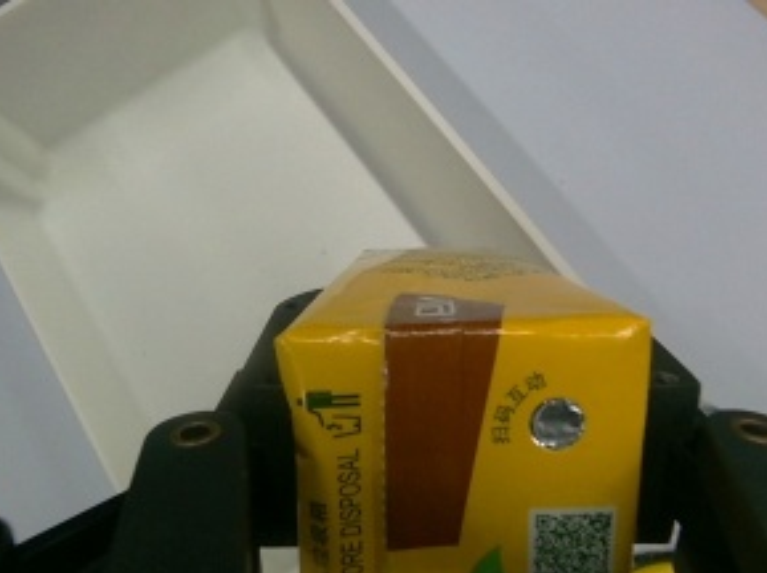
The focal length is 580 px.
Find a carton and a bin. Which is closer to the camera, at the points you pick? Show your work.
Carton: pixel (465, 439), depth ≈ 6.9 cm
Bin: pixel (49, 91), depth ≈ 30.8 cm
Depths: 6.9 < 30.8
Answer: carton
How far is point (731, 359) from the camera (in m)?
0.277
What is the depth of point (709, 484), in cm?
6.9
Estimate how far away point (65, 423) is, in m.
0.298
